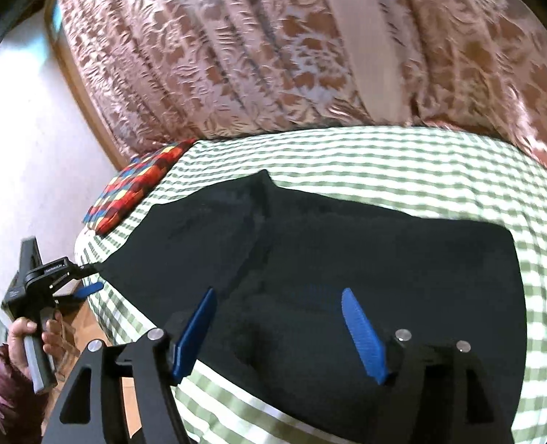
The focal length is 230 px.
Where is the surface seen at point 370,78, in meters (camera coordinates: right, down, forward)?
(0.184, -0.281, 0.343)

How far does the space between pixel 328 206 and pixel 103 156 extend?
195.3 cm

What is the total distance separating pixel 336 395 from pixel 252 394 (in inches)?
2.70

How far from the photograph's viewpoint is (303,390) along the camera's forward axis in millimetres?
126

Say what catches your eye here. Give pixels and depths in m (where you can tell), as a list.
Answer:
- brown floral curtain (241, 62): 0.418 m
- green-and-white checked cover (406, 161): 0.301 m
- multicoloured patchwork cushion (131, 190): 0.571 m
- dark folded fabric pants (351, 252)

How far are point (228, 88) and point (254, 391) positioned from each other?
1.978 feet

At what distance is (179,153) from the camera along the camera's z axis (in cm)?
68.1

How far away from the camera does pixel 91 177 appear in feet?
4.444

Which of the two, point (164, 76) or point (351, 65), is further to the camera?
point (164, 76)

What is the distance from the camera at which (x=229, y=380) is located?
6.08 inches

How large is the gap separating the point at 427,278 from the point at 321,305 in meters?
0.094

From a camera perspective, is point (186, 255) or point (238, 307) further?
point (186, 255)

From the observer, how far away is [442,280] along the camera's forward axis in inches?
5.61

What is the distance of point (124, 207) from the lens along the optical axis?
21.49 inches

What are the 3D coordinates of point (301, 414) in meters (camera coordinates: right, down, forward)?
(0.020, 0.137, 0.116)

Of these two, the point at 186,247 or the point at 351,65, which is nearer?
the point at 186,247

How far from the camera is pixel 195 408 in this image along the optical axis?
0.144 metres

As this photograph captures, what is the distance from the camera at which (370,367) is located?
2.57 inches
